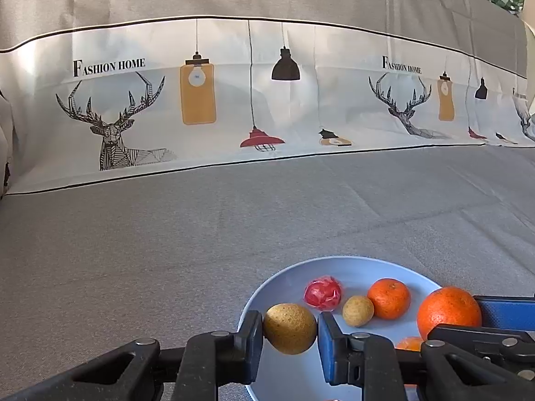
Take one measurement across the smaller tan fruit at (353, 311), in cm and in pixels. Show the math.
Actual span ≈ 2.7 cm
Endpoints: (342, 311), (374, 311)
Span in the image = 374 - 342 = 32 px
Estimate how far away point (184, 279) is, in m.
0.307
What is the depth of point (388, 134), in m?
0.671
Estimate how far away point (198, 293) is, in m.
0.295
